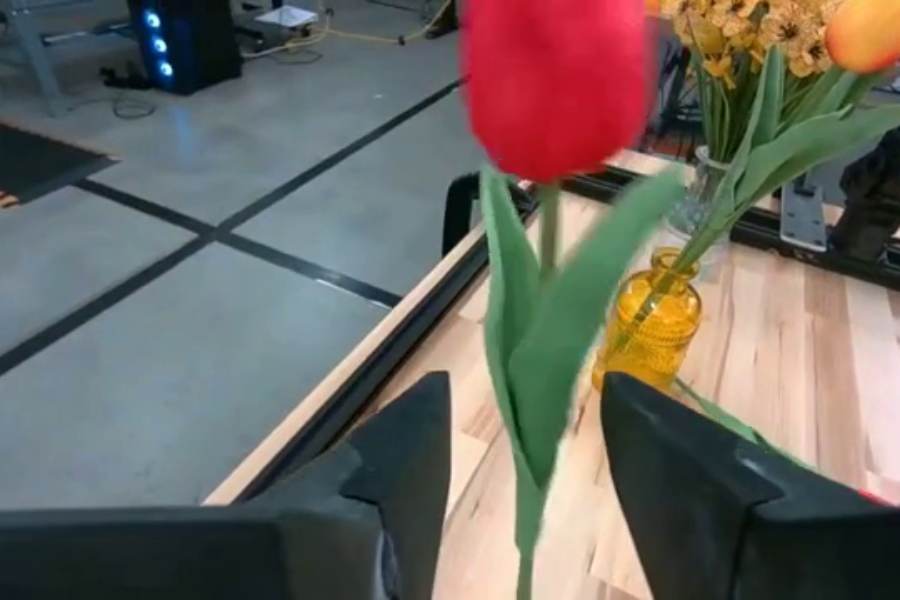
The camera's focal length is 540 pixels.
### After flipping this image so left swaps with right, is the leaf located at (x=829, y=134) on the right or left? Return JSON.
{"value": "left"}

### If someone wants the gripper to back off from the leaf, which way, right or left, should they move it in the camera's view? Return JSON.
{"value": "left"}

